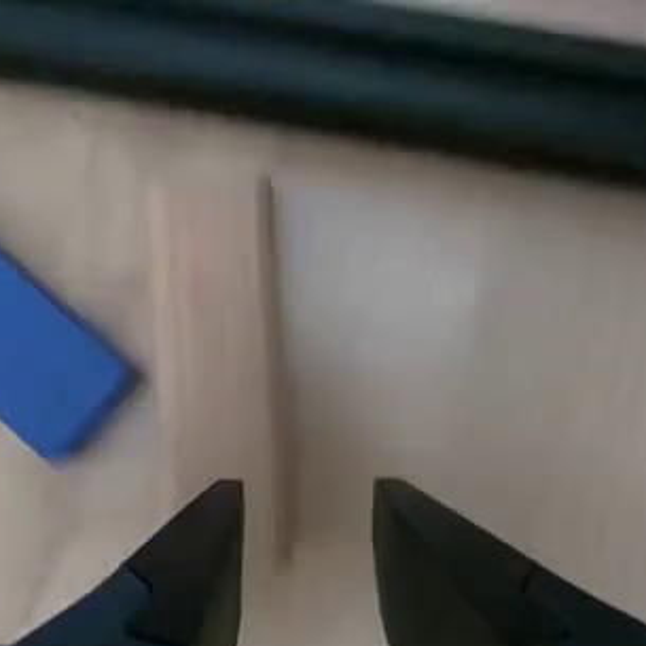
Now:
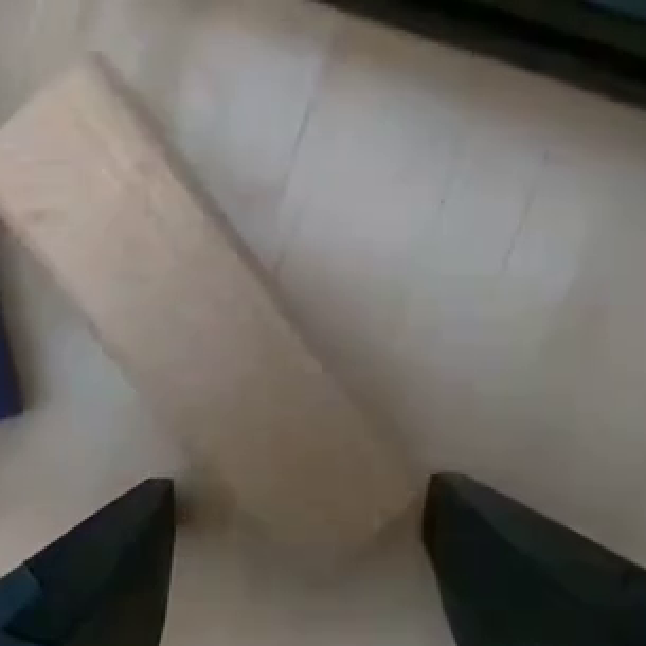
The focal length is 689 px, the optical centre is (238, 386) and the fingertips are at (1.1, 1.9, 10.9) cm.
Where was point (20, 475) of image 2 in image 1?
[85, 506]
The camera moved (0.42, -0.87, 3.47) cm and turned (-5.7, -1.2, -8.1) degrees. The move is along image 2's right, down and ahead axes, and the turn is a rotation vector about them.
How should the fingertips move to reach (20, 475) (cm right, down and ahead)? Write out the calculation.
Same point in image 1: (85, 506)
Lens distortion: small
Corrected for the turn = (85, 506) rotated by (5.7, 1.2, 8.1) degrees = (91, 415)
Shift in x = 91 - 20 = 71 px
Pixels from centre = 91 - 238 = -147 px
Depth = (focal length · move right - pixels from centre · move ahead) / shift = (689 · 0.42 - (-147) · 3.47) / 71 = (289.38 - (-510.09)) / 71 = 799.47 / 71 = 11.3 cm
Right of the camera = (x - centre x) · depth / focal length = (20 - 238) · 11.3 / 689 = -3.6 cm
Down from the camera = (y - centre y) · depth / focal length = (475 - 386) · 11.3 / 689 = 1.5 cm
From the fingertips = (right, down, depth) - fingertips = (-3.6, 1.5, 11.3) - (1.1, 1.9, 10.9) = (-4.7, -0.4, 0.4) cm
Between the fingers? maybe
